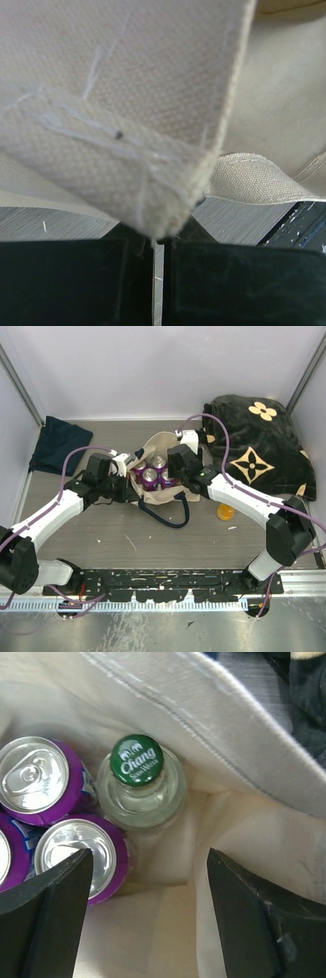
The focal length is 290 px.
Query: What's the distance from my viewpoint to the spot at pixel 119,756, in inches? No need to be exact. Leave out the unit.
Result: 6
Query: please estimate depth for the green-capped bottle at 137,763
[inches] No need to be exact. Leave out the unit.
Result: 6
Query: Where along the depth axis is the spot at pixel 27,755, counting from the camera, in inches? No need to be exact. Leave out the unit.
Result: 8
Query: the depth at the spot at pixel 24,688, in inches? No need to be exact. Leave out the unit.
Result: 6
